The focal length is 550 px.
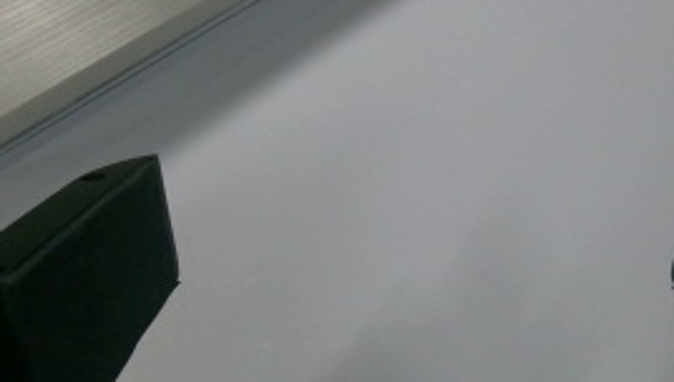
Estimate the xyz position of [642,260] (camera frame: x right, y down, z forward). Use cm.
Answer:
(9.4, 2.1, 16.0)

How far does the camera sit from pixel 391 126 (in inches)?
7.85

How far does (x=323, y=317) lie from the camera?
15.8cm

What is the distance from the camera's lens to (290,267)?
6.63 inches

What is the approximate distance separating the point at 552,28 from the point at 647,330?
0.445 feet

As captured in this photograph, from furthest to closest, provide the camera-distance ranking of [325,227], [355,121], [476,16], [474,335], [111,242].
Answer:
[476,16]
[355,121]
[325,227]
[474,335]
[111,242]

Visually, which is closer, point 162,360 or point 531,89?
point 162,360

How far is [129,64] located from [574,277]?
178mm

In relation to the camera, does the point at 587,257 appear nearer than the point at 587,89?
Yes

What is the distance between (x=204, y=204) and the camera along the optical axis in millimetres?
185

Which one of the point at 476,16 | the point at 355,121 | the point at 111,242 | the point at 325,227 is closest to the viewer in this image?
the point at 111,242

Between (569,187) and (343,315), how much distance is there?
87 mm

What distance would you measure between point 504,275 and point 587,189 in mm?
46

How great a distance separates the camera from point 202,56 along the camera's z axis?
23.0cm

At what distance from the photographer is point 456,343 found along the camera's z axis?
0.150 meters

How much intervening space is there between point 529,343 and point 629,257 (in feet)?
0.147

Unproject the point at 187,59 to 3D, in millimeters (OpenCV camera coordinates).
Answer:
(-60, -54, 229)

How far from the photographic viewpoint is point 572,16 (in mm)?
231

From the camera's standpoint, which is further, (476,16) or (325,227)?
(476,16)

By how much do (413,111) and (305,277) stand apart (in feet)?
0.253

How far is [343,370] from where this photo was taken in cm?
14.8

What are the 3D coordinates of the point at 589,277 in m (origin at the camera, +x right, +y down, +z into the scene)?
(0.076, 0.026, 0.158)

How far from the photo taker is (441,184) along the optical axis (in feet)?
0.598
